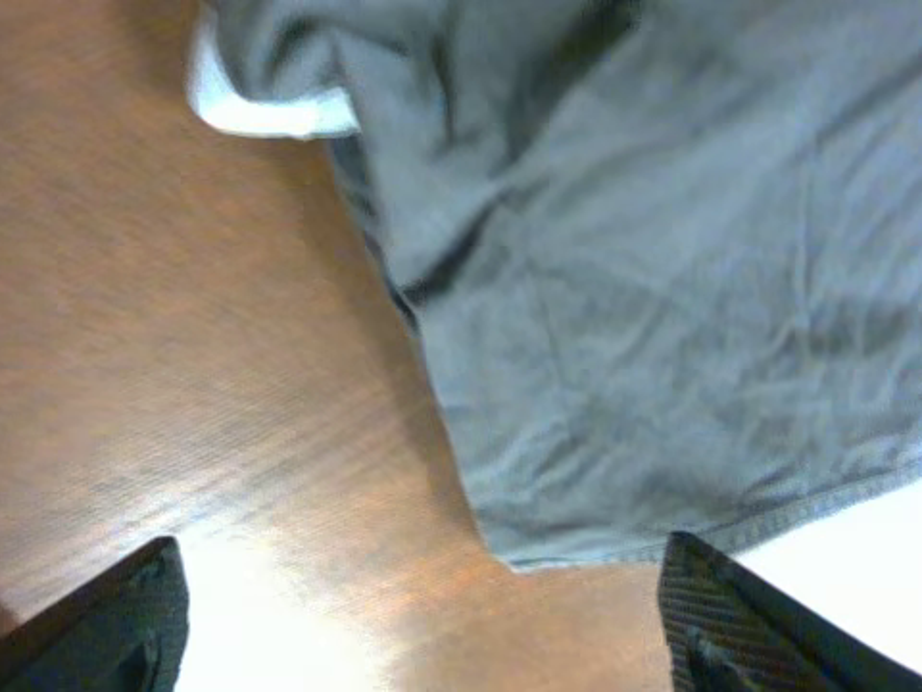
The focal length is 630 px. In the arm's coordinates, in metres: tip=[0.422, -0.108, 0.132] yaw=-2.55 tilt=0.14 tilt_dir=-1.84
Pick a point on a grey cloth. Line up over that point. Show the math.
Grey cloth: pixel (705, 214)
Spot straight below the gripper: (384, 302)
Offset right in the picture ≈ 0.119 m
Offset up in the picture ≈ 0.030 m
Picture right, in the arm's axes = (cos(yaw), sin(yaw)) = (cos(-2.55), sin(-2.55)) = (-0.830, -0.558)
Picture up, in the arm's axes = (-sin(yaw), cos(yaw)) = (0.558, -0.830)
Move = offset right × picture right + offset up × picture up = 0.119 × (-0.830, -0.558) + 0.030 × (0.558, -0.830) = (-0.082, -0.091) m
New position = tip + move = (0.422, -0.108) + (-0.082, -0.091) = (0.340, -0.199) m
Distance to move = √((-0.082)² + (-0.091)²) = 0.122 m
Already lined up (within 0.02 m)? 0.122 ≥ 0.02, so no
